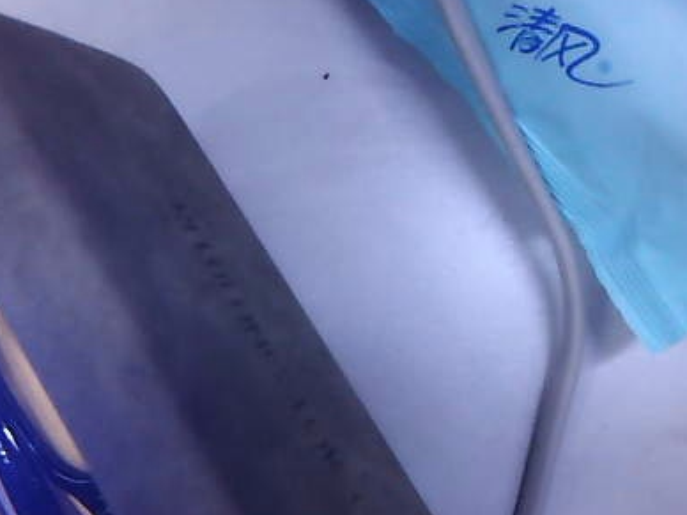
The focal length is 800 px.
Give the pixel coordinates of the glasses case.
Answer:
[153,303]

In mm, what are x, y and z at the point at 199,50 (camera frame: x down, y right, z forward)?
(-51, -35, 197)

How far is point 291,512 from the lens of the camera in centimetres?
10.7

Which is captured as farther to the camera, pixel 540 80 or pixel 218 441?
pixel 540 80

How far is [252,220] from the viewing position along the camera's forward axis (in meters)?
0.192

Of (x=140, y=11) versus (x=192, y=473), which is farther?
(x=140, y=11)

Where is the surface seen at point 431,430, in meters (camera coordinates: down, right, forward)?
(0.040, 0.020, 0.184)

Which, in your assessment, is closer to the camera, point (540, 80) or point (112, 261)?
point (112, 261)

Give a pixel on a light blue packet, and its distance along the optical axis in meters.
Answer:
(611, 89), 0.148 meters

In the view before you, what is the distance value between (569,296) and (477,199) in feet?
0.100

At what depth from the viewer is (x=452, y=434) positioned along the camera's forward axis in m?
0.184

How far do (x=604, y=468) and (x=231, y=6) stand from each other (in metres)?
0.139

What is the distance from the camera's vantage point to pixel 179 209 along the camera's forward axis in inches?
5.30

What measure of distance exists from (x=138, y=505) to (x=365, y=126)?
0.116 meters

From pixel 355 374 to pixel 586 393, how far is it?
0.172 ft

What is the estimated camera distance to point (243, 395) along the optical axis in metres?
0.115

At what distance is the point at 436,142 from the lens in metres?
0.190

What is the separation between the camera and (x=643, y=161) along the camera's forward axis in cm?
15.0

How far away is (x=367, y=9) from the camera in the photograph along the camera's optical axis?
19.4 cm
